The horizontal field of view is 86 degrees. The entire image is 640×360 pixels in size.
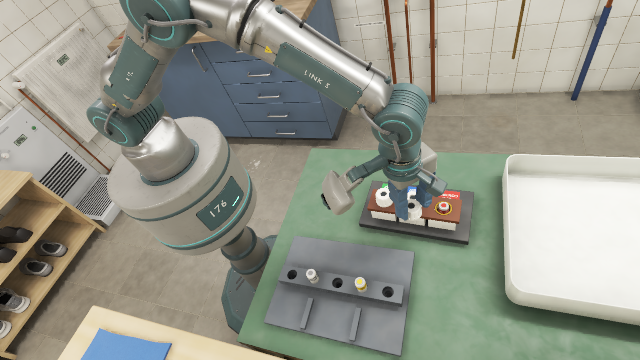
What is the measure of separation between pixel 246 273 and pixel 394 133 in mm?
1036

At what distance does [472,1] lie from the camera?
6.016ft

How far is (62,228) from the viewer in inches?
91.81

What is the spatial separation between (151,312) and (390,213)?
5.373ft

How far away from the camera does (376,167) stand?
0.56 metres

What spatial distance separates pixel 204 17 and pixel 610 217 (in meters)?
0.85

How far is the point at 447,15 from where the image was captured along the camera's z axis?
6.317 ft

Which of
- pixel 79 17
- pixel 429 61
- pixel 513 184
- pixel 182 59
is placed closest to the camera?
pixel 513 184

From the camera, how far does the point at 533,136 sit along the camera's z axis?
1943mm

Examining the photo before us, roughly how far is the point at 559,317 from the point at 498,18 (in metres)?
1.75

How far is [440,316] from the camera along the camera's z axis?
2.253ft

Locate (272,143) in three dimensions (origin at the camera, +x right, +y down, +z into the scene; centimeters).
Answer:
(-34.1, -26.2, 248.0)

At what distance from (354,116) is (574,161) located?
1.75 meters

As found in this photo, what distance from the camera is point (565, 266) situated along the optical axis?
68.2cm

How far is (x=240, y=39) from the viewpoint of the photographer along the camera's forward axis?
1.544 feet

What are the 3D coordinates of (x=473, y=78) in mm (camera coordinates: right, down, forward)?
(971, -642, 2185)

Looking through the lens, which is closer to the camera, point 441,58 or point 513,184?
point 513,184

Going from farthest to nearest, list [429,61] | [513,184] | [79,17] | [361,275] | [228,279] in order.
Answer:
[79,17], [429,61], [228,279], [513,184], [361,275]

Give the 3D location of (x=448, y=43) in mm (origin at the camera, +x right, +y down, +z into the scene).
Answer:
(762, -810, 2050)

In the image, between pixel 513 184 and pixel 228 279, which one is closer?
pixel 513 184

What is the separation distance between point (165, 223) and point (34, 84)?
6.698 feet

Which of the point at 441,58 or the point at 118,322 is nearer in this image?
the point at 118,322

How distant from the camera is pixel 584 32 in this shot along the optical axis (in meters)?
1.80
